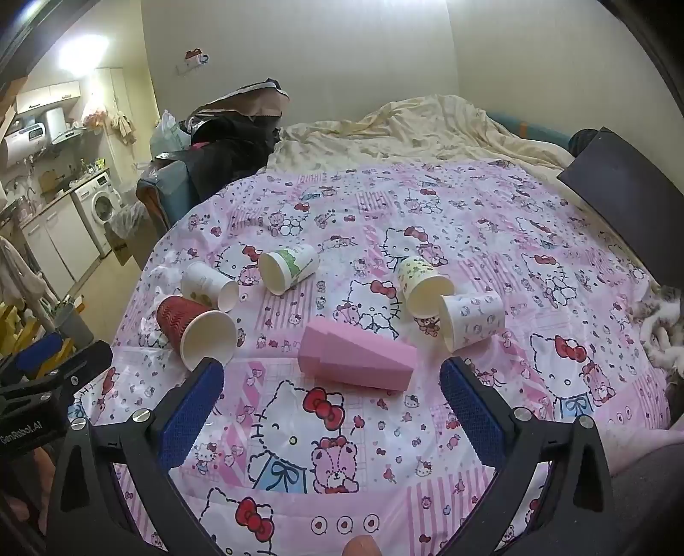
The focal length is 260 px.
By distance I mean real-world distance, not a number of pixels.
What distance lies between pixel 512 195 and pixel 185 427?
2.667 feet

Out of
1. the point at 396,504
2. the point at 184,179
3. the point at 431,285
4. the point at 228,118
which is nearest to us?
the point at 396,504

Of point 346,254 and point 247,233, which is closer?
point 346,254

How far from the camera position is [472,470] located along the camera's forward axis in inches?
6.69

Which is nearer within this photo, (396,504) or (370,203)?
(396,504)

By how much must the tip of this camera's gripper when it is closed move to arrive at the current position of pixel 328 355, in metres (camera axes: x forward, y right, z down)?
(0.132, -0.004, 0.035)

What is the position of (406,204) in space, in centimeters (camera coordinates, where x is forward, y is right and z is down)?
(58.5, 17.8, -18.8)

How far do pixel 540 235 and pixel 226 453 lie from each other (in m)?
0.661

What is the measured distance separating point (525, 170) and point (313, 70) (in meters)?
1.321

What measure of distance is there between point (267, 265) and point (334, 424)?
25.5 cm

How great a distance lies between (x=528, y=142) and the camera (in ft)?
2.314

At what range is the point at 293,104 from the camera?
135.1 centimetres

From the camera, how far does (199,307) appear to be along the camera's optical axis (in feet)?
0.986

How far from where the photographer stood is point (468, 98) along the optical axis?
1.190 meters

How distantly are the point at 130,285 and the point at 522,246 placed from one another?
2.075 meters

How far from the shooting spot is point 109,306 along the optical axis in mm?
1322

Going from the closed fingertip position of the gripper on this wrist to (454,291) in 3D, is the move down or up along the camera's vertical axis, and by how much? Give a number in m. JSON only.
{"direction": "up", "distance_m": 0.028}

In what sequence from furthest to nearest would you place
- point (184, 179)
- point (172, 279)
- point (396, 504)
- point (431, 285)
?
point (184, 179), point (172, 279), point (431, 285), point (396, 504)

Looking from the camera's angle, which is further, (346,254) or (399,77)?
(399,77)

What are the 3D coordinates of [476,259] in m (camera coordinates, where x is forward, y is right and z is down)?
(0.396, 0.244, -0.042)

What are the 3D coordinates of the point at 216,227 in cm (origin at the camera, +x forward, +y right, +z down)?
(59.4, -28.2, -14.0)

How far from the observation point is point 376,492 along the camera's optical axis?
17.6 cm

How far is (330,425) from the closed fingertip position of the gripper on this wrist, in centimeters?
15.4

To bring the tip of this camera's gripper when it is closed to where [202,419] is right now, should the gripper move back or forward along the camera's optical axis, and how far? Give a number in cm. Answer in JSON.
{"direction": "back", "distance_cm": 4.5}

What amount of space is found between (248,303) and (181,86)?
171.3 centimetres

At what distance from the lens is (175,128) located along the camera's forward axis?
925 millimetres

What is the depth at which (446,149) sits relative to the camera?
1009mm
